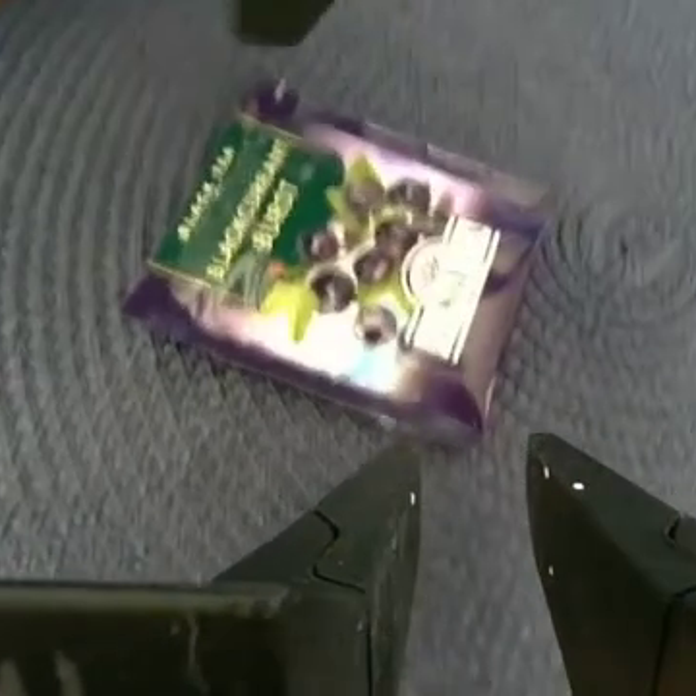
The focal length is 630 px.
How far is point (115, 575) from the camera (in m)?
0.115
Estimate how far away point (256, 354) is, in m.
0.129
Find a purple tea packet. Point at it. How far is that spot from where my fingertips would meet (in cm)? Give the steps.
Where the fingertips would meet: pixel (459, 463), depth ≈ 11.0 cm
Purple tea packet: pixel (343, 260), depth ≈ 13.8 cm
Ahead = object depth - fingertip depth = 13.8 - 11.0 = 2.8 cm
Right of the fingertips ≈ -2.3 cm
Down from the fingertips ≈ -4.0 cm
Distance = √(ahead² + right² + down²) = √(2.8² + (-2.3)² + (-4.0)²) = 5.4 cm
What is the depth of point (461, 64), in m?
0.166
